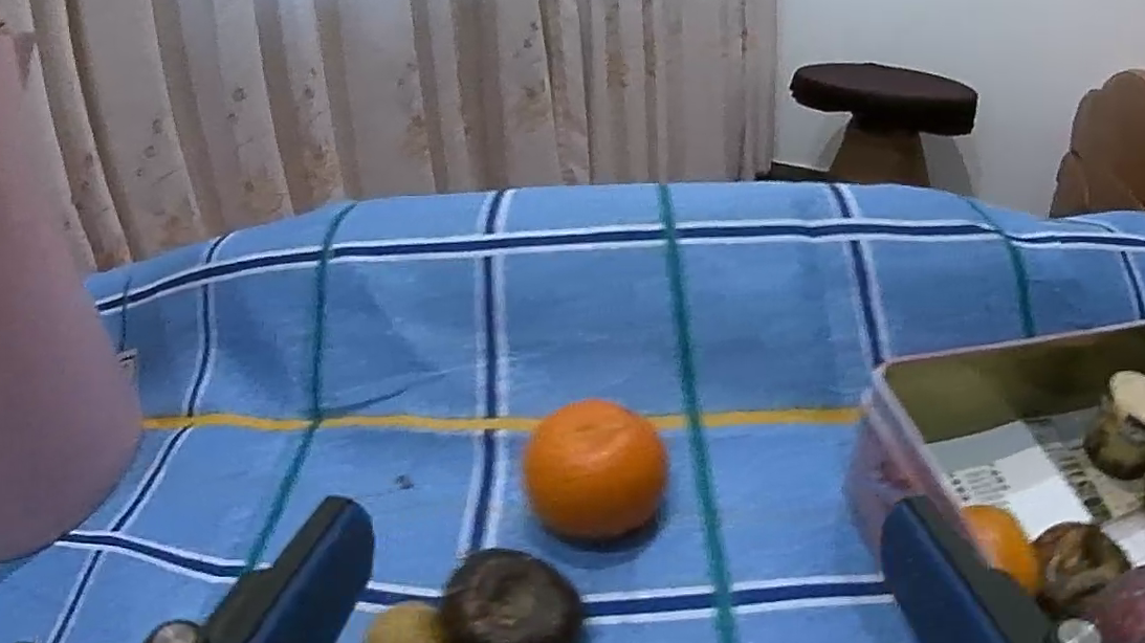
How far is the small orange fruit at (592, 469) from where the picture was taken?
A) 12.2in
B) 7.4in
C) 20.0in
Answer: B)
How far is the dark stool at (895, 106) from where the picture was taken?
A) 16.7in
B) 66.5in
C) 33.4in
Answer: B)
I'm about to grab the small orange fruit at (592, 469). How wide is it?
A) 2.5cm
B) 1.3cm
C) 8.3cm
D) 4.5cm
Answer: D)
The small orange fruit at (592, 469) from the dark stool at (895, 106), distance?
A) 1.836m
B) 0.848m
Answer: A)
